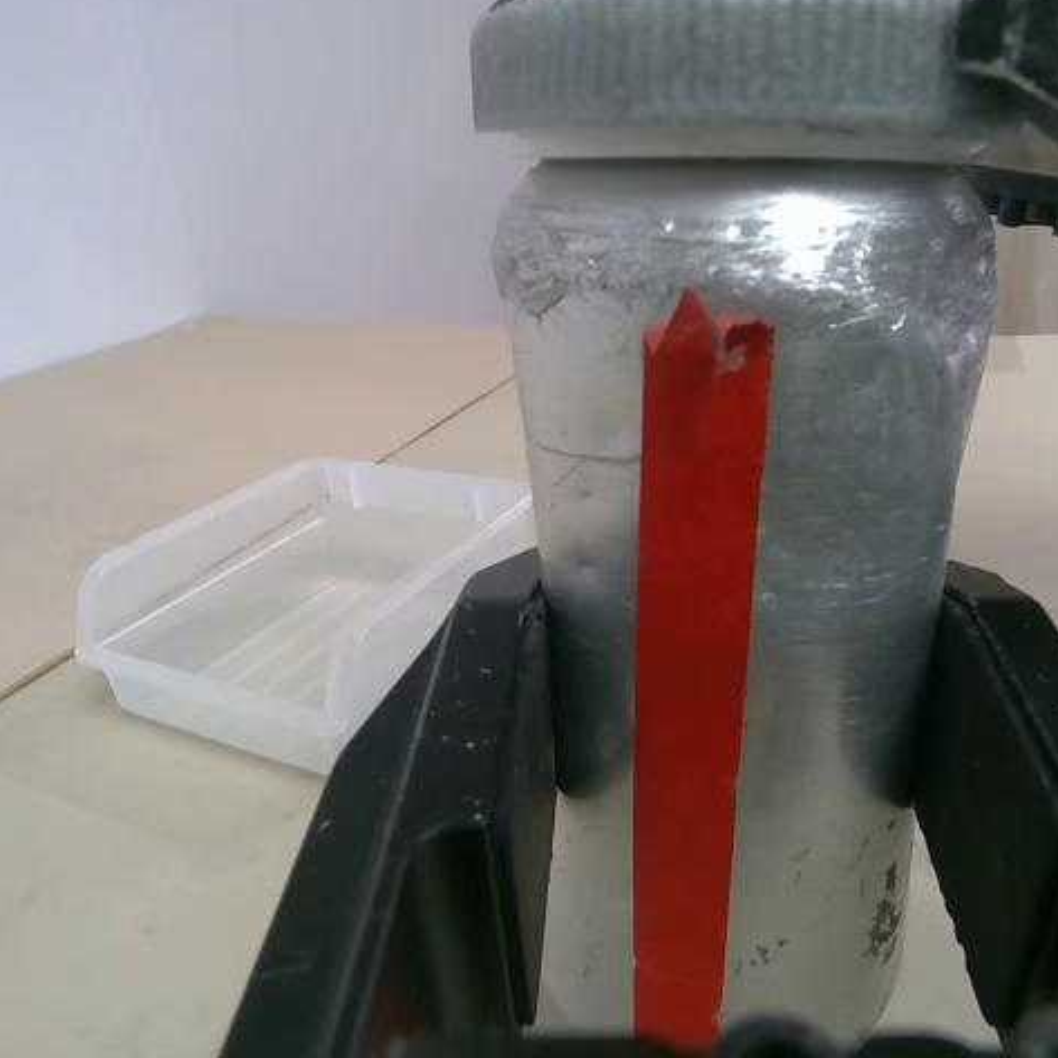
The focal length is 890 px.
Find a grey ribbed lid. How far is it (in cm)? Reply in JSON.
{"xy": [712, 57], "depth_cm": 5.8}
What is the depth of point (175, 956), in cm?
17.7
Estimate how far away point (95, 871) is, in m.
0.199
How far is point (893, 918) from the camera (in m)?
0.095
